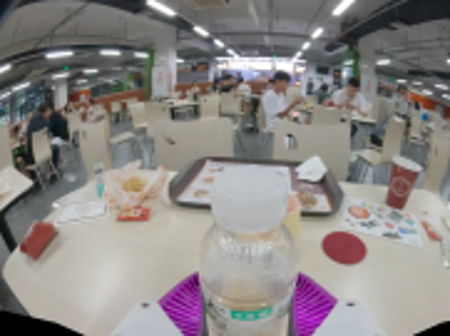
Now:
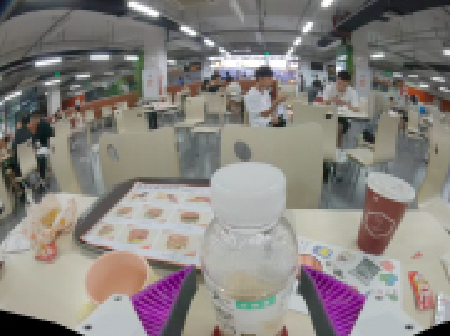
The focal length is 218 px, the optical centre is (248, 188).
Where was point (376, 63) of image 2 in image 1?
[381, 69]
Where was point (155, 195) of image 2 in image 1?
[232, 170]
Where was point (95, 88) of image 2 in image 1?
[102, 83]
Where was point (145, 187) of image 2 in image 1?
[218, 164]
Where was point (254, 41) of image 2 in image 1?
[262, 43]
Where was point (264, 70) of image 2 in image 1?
[283, 74]
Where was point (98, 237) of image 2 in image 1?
[195, 198]
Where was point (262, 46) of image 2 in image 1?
[269, 48]
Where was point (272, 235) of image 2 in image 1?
moved
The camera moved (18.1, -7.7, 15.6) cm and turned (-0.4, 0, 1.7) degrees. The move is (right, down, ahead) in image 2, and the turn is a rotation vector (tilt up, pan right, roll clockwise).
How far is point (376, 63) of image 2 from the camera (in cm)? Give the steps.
In image 1: (381, 69)
Lens distortion: too large to triangulate
Depth ≈ 530.8 cm
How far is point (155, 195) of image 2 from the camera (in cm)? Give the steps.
In image 1: (232, 170)
Lens distortion: too large to triangulate
Depth ≈ 50.9 cm
